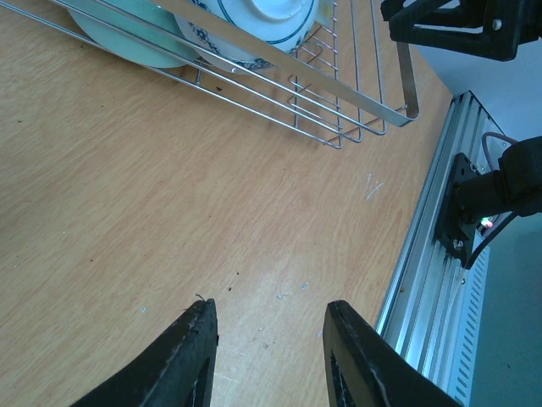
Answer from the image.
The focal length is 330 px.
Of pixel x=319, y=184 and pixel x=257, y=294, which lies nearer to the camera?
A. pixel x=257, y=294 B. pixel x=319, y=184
A. pixel x=257, y=294
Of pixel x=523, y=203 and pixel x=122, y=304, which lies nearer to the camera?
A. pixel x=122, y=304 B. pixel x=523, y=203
A. pixel x=122, y=304
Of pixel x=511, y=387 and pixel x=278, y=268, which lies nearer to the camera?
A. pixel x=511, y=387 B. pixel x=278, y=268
B. pixel x=278, y=268
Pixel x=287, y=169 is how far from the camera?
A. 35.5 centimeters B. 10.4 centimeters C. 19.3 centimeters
A. 35.5 centimeters
